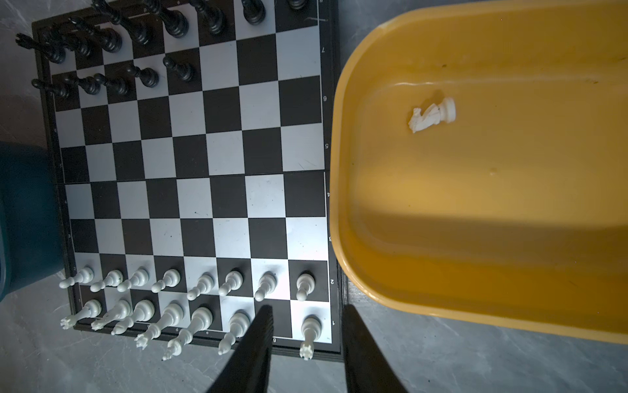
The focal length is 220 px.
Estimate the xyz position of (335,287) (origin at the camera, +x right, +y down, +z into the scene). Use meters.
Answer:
(0.025, 0.078, 0.191)

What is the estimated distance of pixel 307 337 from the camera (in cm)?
18.3

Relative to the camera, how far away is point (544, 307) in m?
0.132

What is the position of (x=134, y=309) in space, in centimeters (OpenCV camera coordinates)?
(-18.5, 12.0, 23.7)

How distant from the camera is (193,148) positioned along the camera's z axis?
0.205 meters

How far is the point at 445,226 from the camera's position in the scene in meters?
0.184

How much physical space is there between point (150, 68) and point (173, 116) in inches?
1.88

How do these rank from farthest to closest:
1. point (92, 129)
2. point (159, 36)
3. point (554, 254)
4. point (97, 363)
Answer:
point (97, 363), point (92, 129), point (159, 36), point (554, 254)

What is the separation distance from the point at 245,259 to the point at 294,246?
49mm

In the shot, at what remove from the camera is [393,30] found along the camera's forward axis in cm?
12.5

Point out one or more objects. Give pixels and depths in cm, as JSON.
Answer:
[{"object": "yellow tray", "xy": [476, 221], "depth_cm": 17.9}]

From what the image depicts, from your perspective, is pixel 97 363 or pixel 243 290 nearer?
pixel 243 290

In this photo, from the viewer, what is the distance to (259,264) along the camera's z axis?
0.202 metres

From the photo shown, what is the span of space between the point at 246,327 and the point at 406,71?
0.246 m

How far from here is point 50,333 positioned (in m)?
0.297

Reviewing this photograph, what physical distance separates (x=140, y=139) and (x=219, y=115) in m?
0.088

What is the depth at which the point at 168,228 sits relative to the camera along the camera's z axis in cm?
21.8

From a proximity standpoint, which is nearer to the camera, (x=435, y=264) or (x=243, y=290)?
(x=435, y=264)
